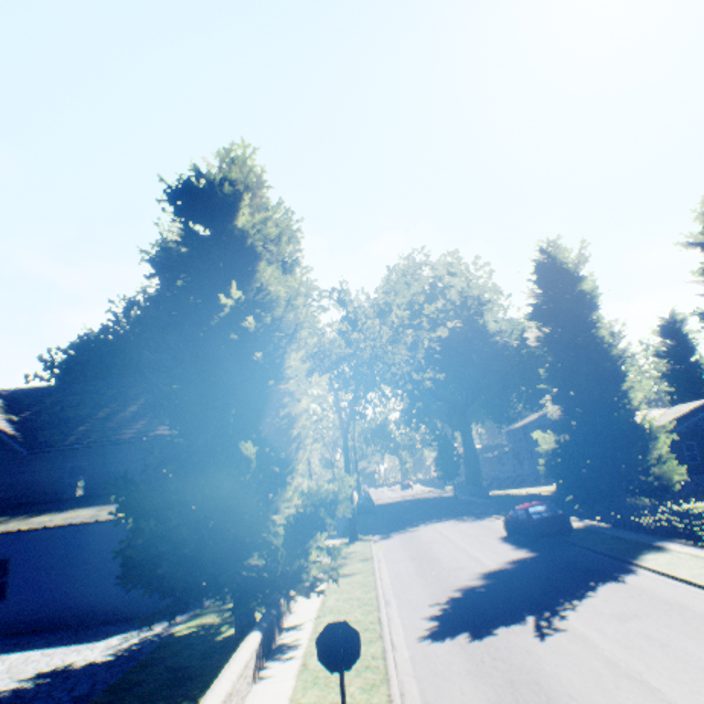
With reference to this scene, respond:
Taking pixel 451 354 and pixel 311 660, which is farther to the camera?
pixel 451 354

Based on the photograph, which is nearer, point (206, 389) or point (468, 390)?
point (206, 389)

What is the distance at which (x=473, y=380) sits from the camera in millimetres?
55195

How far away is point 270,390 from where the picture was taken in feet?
48.3

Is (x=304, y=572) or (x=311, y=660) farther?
(x=304, y=572)

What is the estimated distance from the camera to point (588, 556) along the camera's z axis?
62.9 feet

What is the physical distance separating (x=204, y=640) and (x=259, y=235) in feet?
40.9

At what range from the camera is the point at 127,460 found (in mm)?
25112

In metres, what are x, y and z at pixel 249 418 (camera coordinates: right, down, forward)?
(-3.28, 2.09, 16.10)

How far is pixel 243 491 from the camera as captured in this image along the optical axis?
524 inches

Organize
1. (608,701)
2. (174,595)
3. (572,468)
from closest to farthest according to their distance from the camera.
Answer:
(608,701) → (174,595) → (572,468)

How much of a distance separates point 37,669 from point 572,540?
20278mm

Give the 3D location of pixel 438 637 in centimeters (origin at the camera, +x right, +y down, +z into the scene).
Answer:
(216, 701, 1246)

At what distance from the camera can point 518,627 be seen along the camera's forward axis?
1241 cm

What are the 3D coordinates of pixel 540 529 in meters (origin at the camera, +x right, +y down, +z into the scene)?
(8.76, 8.15, 22.79)

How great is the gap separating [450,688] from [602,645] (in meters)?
3.61

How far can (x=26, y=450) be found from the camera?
2484 cm

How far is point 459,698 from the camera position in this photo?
9.18m

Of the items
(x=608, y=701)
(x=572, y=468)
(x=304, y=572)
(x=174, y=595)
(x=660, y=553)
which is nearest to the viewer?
(x=608, y=701)

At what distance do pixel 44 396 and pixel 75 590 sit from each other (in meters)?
14.7

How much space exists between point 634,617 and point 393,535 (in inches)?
847

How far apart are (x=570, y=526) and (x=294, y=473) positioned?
1579 cm

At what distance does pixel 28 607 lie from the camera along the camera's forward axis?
19032 millimetres
